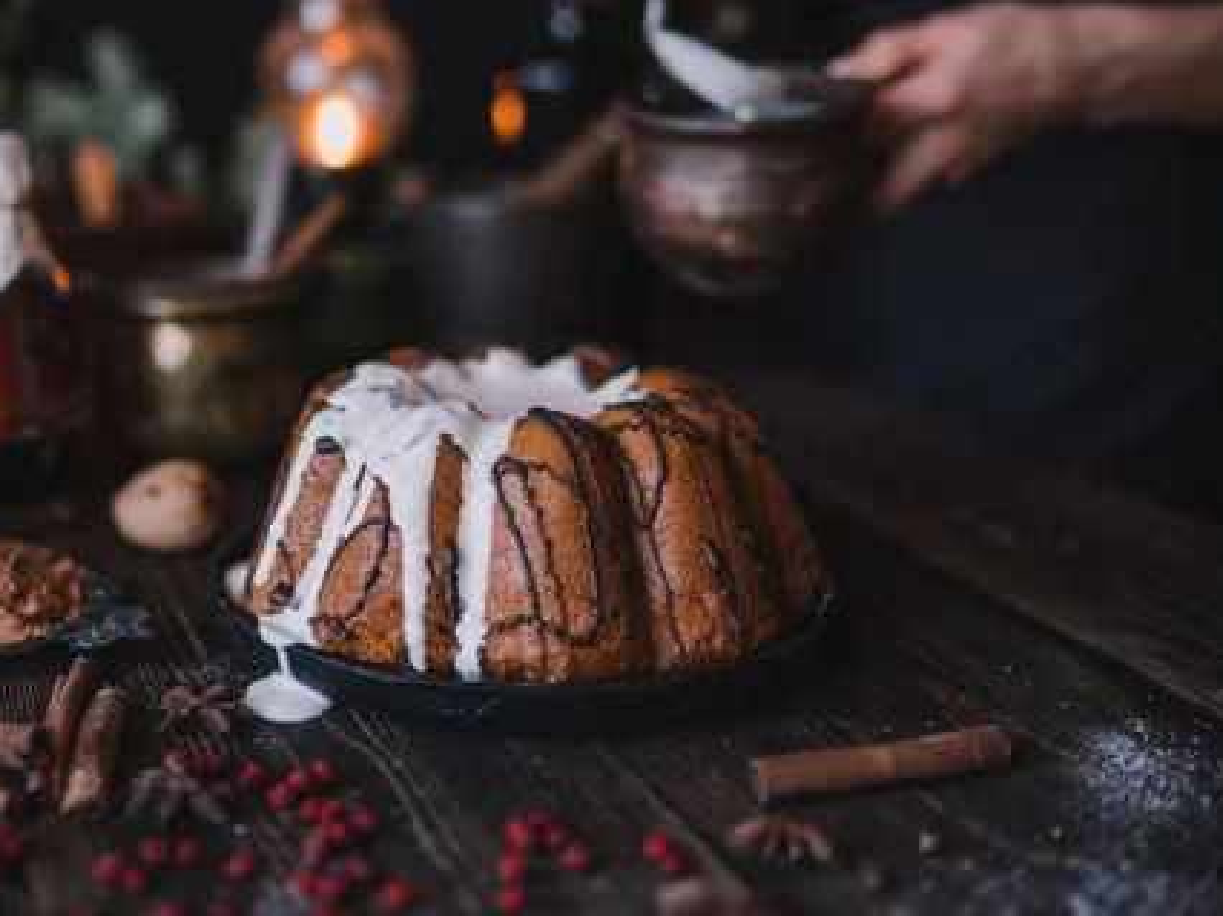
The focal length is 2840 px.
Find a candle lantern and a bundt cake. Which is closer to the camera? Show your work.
Candle lantern: at (343, 104), depth ≈ 163.0 cm
Bundt cake: at (529, 521), depth ≈ 111.5 cm
Compare the depths: 111.5 < 163.0
Closer: bundt cake
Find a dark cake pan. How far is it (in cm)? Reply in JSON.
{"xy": [538, 699], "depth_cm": 109.0}
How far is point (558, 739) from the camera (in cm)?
110.8
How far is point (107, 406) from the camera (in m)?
1.403
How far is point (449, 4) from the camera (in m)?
2.082
